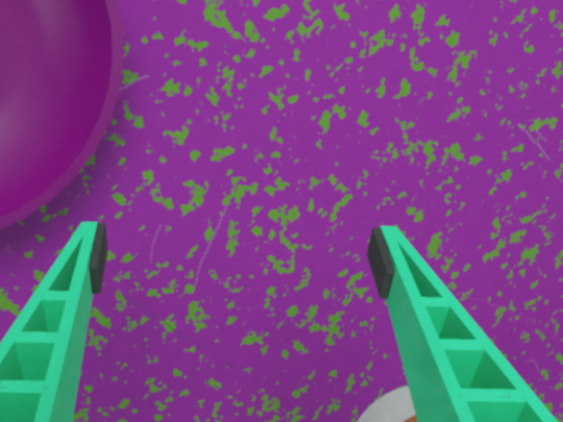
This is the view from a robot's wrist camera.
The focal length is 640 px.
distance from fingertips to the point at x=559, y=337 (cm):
20
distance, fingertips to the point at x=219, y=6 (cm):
8
